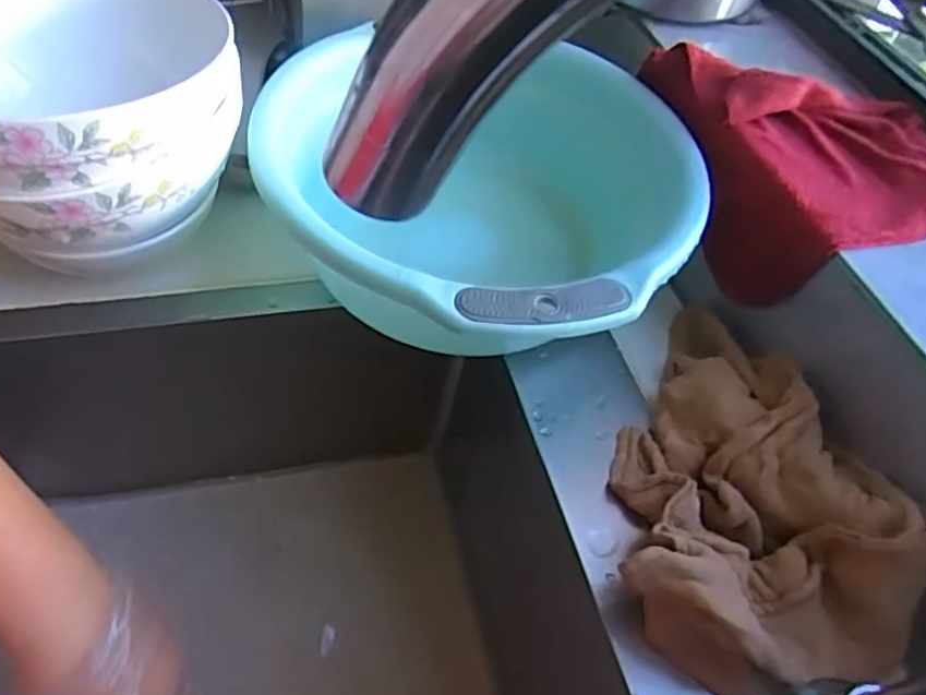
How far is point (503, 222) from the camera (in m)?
0.372
